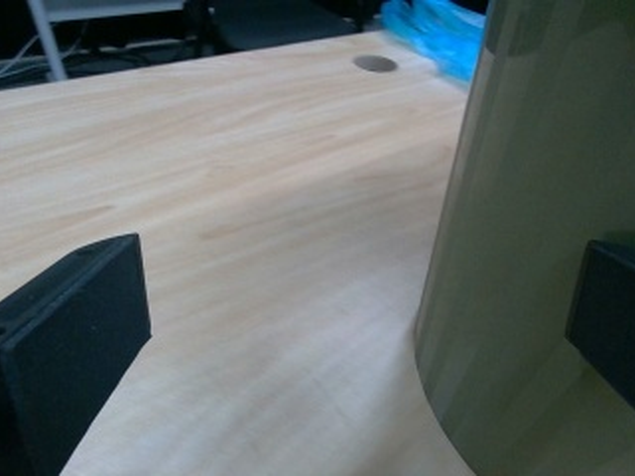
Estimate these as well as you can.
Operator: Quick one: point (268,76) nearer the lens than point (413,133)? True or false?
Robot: False
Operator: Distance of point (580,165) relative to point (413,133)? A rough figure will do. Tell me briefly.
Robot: Around 0.29 m, point to point.
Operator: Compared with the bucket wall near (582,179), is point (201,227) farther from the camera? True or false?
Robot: True
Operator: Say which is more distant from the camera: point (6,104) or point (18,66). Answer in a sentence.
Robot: Point (18,66) is the farther one.
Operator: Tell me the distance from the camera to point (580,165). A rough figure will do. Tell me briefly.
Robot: 0.09 m.
